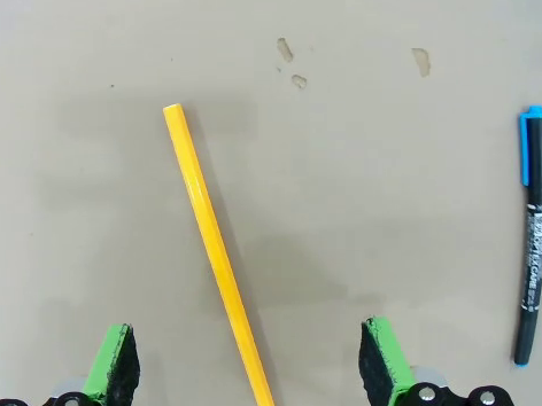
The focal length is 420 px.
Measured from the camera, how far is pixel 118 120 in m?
0.162

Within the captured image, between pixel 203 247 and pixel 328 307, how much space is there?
6.1cm

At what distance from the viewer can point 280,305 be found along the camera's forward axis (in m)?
0.178

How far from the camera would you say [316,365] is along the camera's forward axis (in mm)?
184

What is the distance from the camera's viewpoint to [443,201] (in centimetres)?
17.5

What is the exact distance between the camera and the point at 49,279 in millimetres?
171

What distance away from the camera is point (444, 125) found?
0.557 ft

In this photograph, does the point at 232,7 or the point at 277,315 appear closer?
the point at 232,7

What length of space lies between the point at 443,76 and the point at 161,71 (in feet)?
0.395

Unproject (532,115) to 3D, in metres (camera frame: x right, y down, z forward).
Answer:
(0.123, -0.041, 0.165)

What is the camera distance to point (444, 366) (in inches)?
7.41

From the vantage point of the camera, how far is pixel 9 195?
0.537 feet

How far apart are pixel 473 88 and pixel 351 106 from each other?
2.33 inches

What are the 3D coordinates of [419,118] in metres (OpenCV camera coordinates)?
(0.064, -0.036, 0.169)

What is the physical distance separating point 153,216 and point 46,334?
84mm

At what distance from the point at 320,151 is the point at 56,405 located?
132 mm

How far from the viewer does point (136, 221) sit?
169 mm

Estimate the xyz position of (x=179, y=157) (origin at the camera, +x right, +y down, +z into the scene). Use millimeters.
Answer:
(-36, -18, 162)

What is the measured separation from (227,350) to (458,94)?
0.155m

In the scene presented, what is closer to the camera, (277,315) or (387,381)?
(387,381)

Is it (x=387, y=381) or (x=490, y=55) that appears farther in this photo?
(x=490, y=55)
